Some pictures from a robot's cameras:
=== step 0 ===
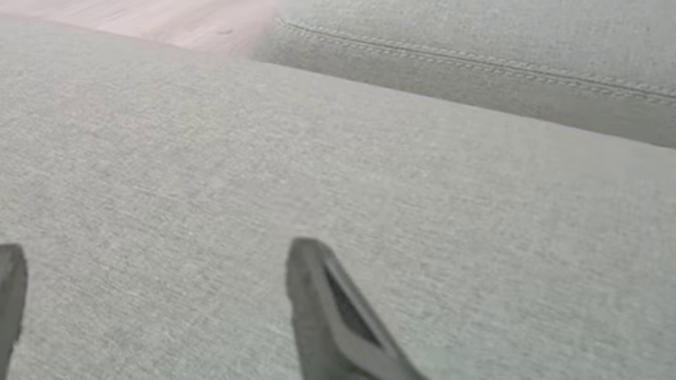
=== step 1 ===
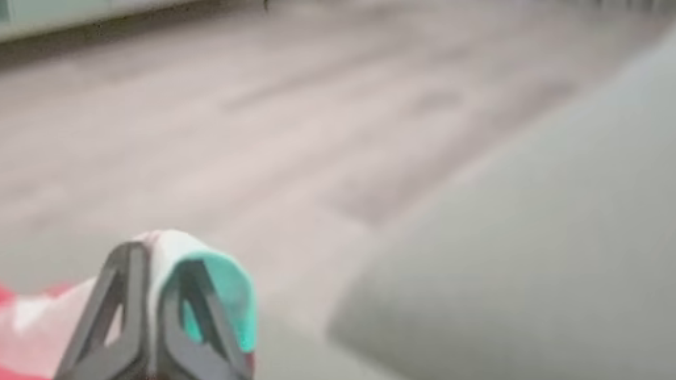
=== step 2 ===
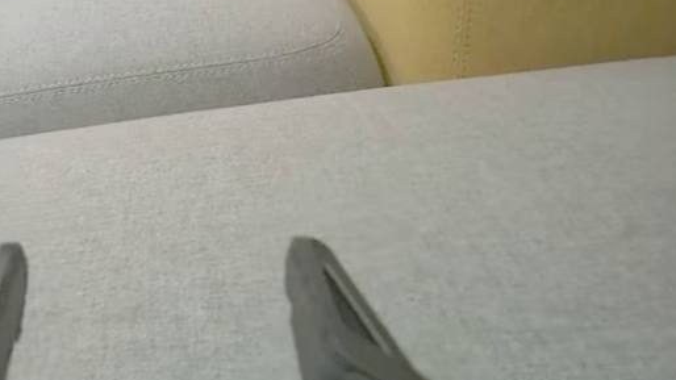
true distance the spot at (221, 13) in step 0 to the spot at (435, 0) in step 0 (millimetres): 1096
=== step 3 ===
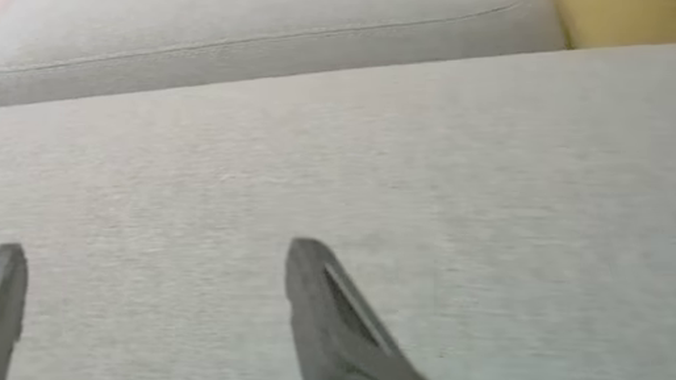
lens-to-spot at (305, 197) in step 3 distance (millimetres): 264
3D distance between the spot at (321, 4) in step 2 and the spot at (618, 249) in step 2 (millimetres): 414
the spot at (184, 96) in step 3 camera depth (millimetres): 379
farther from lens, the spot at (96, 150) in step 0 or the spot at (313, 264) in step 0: spot at (96, 150) in step 0
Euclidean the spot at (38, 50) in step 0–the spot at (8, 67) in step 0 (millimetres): 40
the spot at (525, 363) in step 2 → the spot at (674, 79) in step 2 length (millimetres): 240
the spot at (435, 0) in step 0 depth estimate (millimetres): 549
